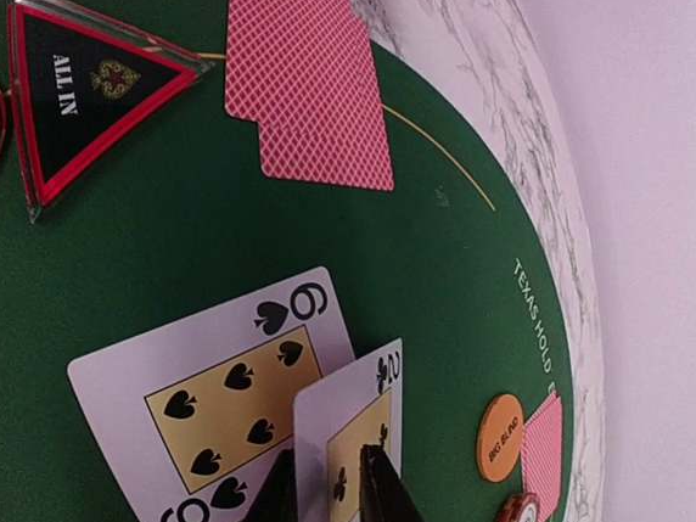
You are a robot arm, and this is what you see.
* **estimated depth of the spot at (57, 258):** 0.086 meters.
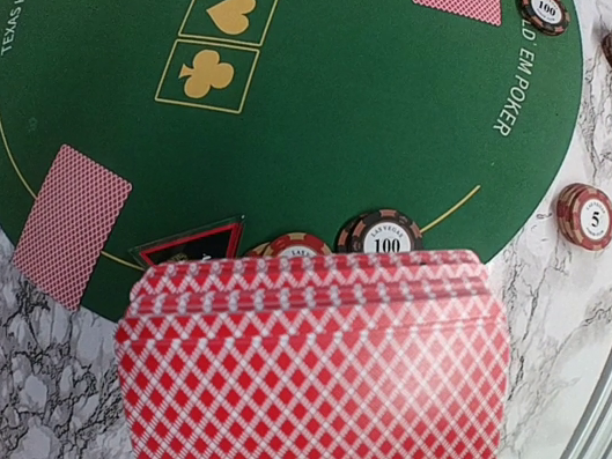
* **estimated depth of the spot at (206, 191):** 0.214 meters.
